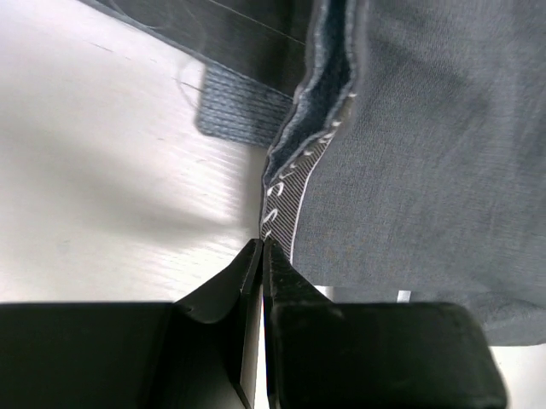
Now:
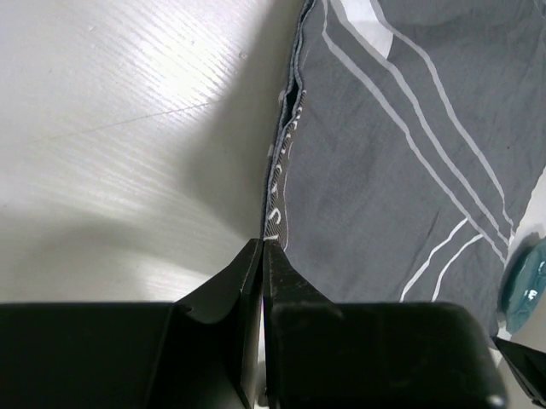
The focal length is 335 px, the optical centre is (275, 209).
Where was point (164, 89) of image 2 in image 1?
out of view
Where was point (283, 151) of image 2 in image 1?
moved
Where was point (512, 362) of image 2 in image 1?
out of view
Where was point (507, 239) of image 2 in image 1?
out of view
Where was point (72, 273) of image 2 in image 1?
out of view
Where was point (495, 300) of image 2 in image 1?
out of view
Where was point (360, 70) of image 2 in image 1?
out of view
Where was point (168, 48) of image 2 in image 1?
out of view
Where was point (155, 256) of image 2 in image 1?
out of view
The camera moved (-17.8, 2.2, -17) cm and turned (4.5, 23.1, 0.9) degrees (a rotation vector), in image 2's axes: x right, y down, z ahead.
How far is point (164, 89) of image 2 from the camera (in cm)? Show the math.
Match in image 1: out of view, so can't triangulate
Estimated depth ≈ 16.5 cm
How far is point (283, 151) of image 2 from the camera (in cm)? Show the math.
Match in image 1: it moved, so can't triangulate
Estimated depth ≈ 20.3 cm
